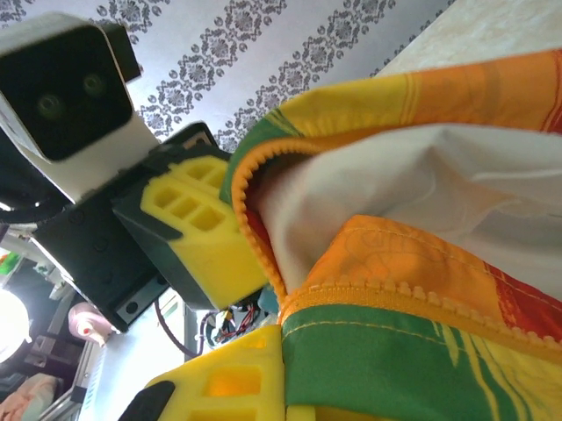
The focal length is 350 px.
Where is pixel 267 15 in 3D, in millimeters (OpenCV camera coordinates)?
(-23, -337, 580)

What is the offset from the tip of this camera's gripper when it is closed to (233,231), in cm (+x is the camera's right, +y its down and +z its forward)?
(-1.7, -2.9, 2.4)

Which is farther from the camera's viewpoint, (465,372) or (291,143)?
(291,143)

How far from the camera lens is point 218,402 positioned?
58 millimetres

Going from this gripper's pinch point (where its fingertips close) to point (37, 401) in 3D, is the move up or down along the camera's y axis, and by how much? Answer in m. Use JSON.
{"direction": "down", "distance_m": 0.542}

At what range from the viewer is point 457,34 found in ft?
1.603

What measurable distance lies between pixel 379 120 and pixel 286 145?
28mm

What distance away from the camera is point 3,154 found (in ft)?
0.570

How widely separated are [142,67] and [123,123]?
1.684ft

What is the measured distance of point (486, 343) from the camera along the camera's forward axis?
0.213ft

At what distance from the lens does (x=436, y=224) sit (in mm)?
98

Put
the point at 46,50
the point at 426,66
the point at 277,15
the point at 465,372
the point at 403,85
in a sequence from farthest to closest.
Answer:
1. the point at 277,15
2. the point at 426,66
3. the point at 46,50
4. the point at 403,85
5. the point at 465,372

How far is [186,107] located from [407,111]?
0.604 metres

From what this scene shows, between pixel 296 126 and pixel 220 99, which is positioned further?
pixel 220 99

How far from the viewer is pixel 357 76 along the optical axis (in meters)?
0.662

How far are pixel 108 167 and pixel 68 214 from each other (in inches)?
1.18

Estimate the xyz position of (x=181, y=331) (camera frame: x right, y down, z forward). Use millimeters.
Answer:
(-153, 179, 527)

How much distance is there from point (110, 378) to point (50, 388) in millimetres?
657

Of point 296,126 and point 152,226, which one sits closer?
point 296,126

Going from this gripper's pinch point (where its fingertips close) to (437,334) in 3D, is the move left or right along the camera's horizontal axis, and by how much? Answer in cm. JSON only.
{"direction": "right", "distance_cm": 2.9}

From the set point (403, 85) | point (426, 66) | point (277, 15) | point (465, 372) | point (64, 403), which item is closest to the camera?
point (465, 372)

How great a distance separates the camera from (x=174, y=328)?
546mm

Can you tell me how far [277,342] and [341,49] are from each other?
0.654 m

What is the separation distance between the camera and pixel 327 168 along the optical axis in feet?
0.316

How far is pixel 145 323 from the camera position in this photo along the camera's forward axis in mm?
662

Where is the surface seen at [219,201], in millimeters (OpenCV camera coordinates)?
(-23, -5, 128)

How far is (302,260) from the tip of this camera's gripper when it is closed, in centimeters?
2.3
